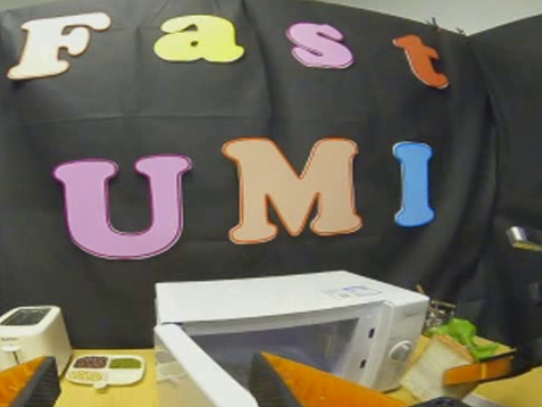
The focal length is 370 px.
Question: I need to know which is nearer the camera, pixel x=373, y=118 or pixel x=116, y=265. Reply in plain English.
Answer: Pixel x=116, y=265, by the look of it.

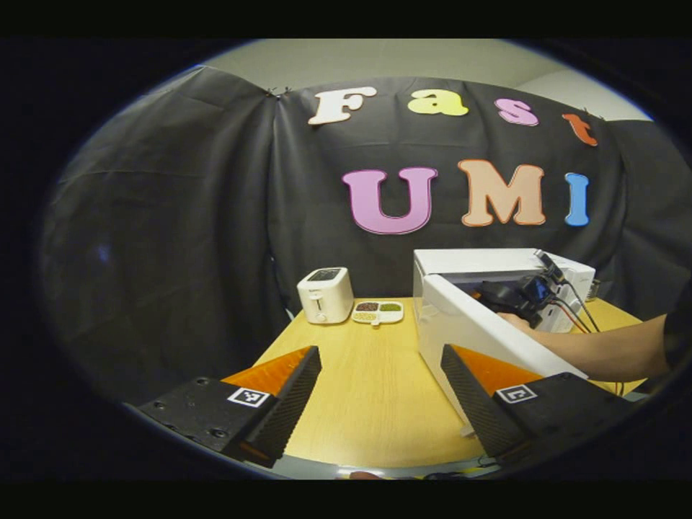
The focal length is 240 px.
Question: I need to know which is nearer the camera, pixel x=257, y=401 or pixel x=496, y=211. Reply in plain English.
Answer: Pixel x=257, y=401, by the look of it.

